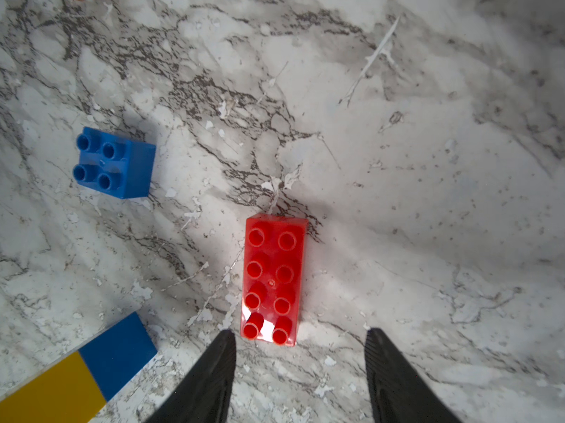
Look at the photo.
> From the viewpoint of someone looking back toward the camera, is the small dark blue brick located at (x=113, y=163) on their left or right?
Right
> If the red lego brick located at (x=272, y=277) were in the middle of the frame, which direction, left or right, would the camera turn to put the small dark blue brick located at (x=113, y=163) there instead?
Left
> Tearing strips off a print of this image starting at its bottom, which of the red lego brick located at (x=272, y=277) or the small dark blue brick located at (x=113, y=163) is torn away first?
The red lego brick
